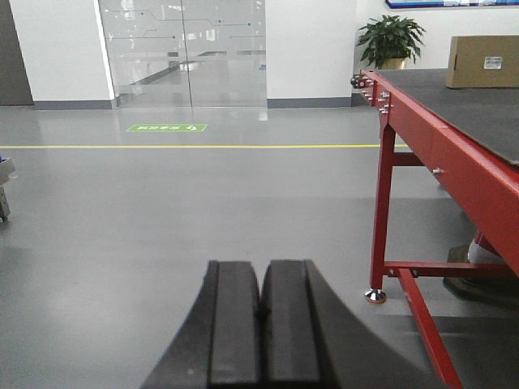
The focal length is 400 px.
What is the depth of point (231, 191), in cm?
239.4
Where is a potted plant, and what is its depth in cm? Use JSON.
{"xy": [392, 38], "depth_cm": 393.4}
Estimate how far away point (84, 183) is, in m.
2.583
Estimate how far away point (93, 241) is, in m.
1.923
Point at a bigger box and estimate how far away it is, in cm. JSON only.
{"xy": [483, 61], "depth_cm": 126.4}
